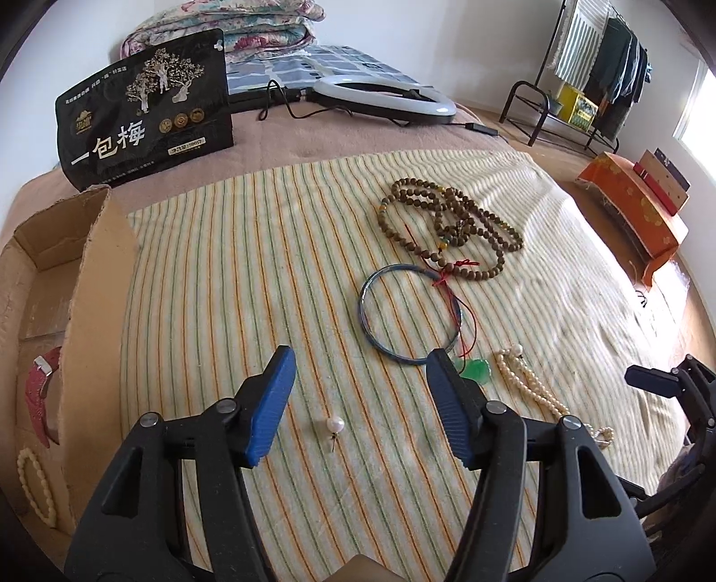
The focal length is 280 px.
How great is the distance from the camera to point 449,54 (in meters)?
1.23

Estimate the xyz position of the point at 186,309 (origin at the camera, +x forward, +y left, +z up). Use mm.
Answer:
(152, 110, -17)

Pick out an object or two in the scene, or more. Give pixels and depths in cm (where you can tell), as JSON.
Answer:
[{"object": "red watch", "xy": [42, 393]}, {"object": "cream bead bracelet", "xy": [34, 487]}, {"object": "green pendant", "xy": [476, 370], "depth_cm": 15.5}, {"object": "pearl necklace", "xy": [536, 393]}, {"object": "cardboard box", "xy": [96, 285]}, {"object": "black snack bag", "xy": [144, 107]}]

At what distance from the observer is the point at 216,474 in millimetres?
46

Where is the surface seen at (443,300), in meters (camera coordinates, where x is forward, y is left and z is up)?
(0.182, -0.058, -0.012)

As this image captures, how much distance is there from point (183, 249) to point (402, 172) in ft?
0.70

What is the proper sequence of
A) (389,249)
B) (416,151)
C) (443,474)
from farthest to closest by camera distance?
(416,151) → (389,249) → (443,474)

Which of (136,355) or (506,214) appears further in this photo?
(506,214)

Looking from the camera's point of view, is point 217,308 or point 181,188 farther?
point 181,188

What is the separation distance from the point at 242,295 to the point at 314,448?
101 millimetres

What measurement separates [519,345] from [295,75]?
0.74 meters

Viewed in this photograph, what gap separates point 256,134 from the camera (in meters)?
0.30

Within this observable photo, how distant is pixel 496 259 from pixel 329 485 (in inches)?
8.15

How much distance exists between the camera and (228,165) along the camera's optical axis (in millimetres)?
250

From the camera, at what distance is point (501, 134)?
4.429ft

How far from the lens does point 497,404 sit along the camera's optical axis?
2.84 inches

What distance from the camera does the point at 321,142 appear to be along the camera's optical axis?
296mm

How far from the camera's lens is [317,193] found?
0.23 m
